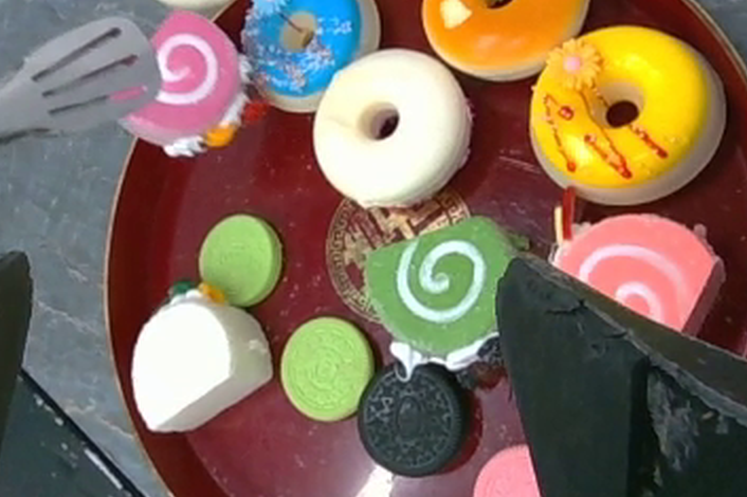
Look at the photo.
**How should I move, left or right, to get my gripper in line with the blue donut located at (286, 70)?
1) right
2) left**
1) right

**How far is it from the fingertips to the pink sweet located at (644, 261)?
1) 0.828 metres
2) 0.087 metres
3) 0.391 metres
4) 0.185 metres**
4) 0.185 metres

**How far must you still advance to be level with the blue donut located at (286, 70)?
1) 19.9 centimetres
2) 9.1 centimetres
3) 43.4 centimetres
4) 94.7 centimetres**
1) 19.9 centimetres

